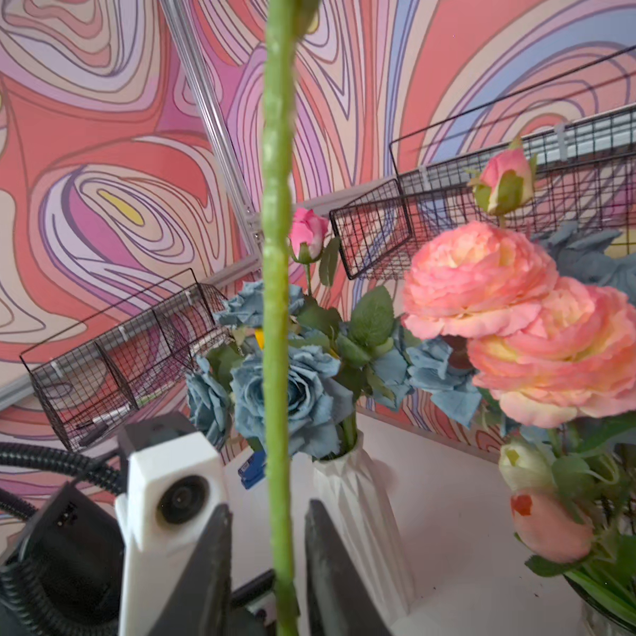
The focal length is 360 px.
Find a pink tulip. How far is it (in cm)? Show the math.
Position in the image: (555, 537)
Opposite edges: (531, 550), (563, 506)
Apparent span = √((563 − 531)² + (550 − 506)²) = 54 px
Physical span ≈ 2.9 cm
Depth = focal length × physical span / apparent span = 360 × 2.9 / 54 = 19.3 cm
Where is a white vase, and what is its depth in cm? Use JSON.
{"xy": [350, 491], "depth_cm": 39.6}
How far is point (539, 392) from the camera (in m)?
0.173
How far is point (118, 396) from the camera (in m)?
0.699
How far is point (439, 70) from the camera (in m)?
0.464
